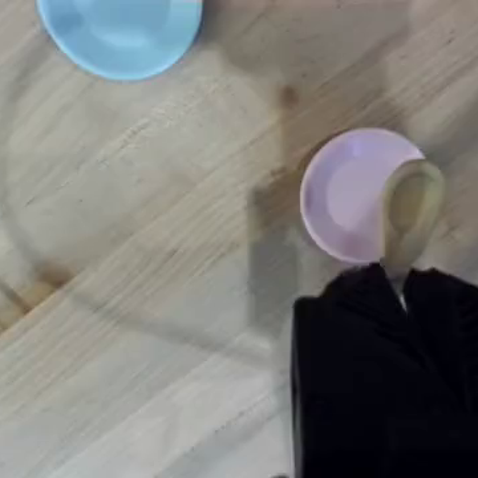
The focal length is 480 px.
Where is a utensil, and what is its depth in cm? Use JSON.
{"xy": [412, 205], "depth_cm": 18.8}
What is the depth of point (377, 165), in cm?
28.3
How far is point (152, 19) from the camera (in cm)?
25.0
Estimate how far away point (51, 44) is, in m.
0.251
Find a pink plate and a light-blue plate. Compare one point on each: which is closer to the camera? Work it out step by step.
Pink plate: pixel (355, 193), depth ≈ 28.7 cm
Light-blue plate: pixel (120, 31), depth ≈ 25.0 cm
Comparison: 25.0 < 28.7
Answer: light-blue plate
